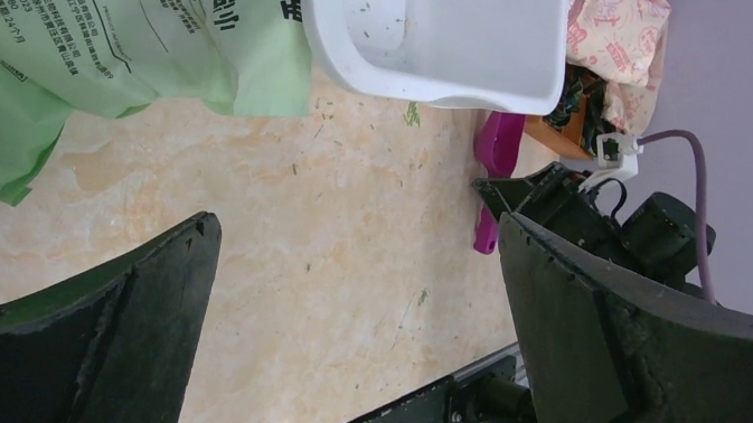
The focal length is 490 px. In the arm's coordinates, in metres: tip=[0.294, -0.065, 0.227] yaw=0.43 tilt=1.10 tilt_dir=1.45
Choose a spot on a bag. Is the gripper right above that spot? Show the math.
Bag: pixel (65, 1)
Going straight down, the gripper lands at: (109, 191)
Gap right in the picture ≈ -0.045 m
Gap up in the picture ≈ 0.089 m
Picture right, in the arm's axes = (cos(yaw), sin(yaw)) = (cos(0.43), sin(0.43)) = (0.909, 0.417)
Picture up, in the arm's axes = (-sin(yaw), cos(yaw)) = (-0.417, 0.909)
Move = gap right × picture right + gap up × picture up = -0.045 × (0.909, 0.417) + 0.089 × (-0.417, 0.909) = (-0.078, 0.062) m
New position = tip + move = (0.294, -0.065) + (-0.078, 0.062) = (0.216, -0.003) m
Length of the move = √((-0.078)² + 0.062²) = 0.100 m
Lined up (within 0.02 m)? 0.100 ≥ 0.02, so no
